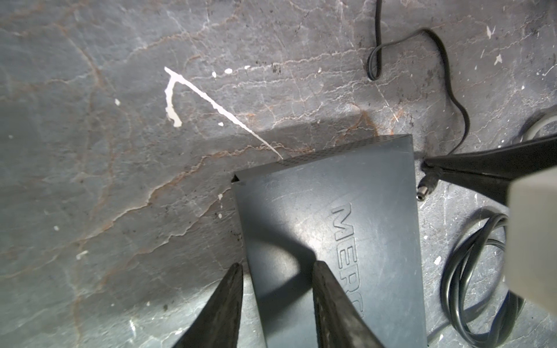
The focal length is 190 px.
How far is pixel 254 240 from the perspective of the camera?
0.086m

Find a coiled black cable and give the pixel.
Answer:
(452, 289)

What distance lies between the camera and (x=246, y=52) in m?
0.101

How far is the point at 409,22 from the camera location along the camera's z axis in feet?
0.435

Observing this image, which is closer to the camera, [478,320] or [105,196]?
[105,196]

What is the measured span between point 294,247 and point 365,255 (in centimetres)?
4.3

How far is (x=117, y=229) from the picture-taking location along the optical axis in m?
0.090

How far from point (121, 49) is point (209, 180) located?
2.57 inches

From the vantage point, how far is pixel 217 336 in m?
0.070

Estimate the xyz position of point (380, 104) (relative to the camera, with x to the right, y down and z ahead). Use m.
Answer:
(0.069, -0.038, 0.131)

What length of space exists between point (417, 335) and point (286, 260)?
0.365ft

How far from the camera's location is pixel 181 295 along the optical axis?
0.102m

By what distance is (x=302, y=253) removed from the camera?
0.095m

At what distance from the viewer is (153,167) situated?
0.092 m

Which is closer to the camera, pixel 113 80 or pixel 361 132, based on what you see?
pixel 113 80

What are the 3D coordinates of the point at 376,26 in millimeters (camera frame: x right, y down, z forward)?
(63, -82, 124)

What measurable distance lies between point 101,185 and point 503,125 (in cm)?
30.1

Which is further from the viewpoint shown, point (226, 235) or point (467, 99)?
point (467, 99)
